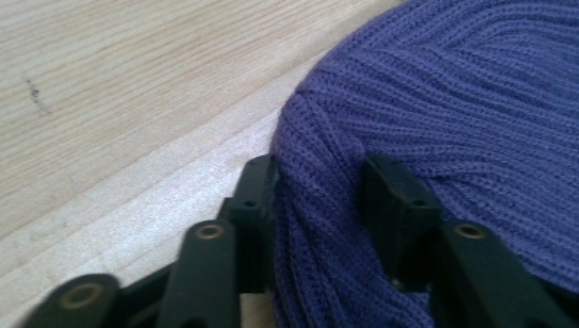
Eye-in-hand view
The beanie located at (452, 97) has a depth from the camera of 11.0cm.
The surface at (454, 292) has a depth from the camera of 6.1cm.
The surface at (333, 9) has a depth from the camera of 13.0cm.
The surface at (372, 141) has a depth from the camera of 10.2cm.
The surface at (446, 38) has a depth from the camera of 11.5cm.
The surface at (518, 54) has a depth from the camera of 11.6cm.
